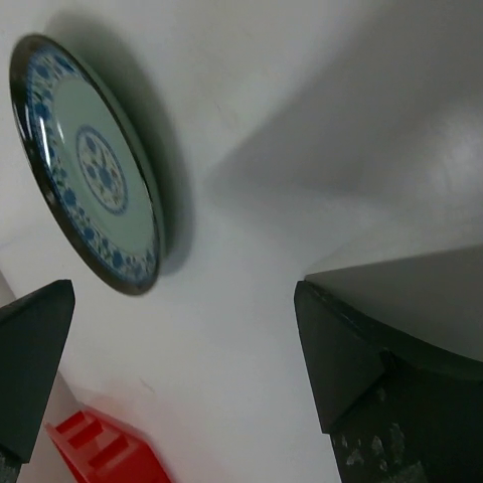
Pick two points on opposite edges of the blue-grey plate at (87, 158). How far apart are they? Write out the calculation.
Physical size ≈ 14.3 cm
Edges: (28, 35), (148, 289)
Size in the image = √((148 − 28)² + (289 − 35)²) = 281 px
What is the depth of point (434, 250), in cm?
10.3
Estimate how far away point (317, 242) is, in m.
0.132
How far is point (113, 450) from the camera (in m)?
0.506
